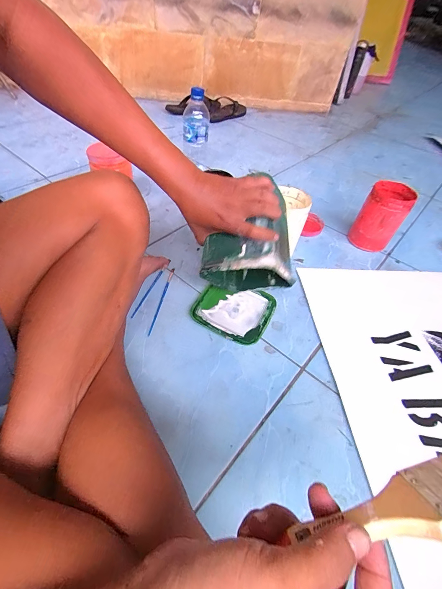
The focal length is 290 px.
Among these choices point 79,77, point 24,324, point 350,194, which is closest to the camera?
point 79,77

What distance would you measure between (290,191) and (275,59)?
967 millimetres

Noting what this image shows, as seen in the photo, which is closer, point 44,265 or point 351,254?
point 44,265

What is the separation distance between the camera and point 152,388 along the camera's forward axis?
421 mm

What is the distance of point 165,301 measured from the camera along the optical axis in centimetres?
53.0

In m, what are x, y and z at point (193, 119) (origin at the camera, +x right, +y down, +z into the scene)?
(-0.070, -0.427, 0.703)

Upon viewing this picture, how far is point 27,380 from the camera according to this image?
0.305m

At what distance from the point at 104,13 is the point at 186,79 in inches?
13.47

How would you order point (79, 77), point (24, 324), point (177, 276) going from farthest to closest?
point (177, 276), point (24, 324), point (79, 77)

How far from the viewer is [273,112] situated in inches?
51.12

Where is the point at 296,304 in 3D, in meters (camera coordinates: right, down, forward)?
(0.142, 0.021, 0.558)

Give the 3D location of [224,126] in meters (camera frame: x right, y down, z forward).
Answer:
(0.010, -0.651, 1.126)

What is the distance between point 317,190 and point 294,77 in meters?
0.698

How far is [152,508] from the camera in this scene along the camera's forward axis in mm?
223

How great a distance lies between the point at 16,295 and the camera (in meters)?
0.332

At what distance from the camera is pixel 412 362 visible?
495 millimetres

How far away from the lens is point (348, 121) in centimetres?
129.4

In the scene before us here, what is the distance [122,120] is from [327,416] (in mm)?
467

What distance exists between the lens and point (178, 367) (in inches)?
17.50

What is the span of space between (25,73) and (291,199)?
18.37 inches

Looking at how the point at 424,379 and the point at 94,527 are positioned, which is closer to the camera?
the point at 94,527

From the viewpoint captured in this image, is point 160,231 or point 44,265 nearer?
point 44,265

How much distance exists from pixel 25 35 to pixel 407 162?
114.4cm
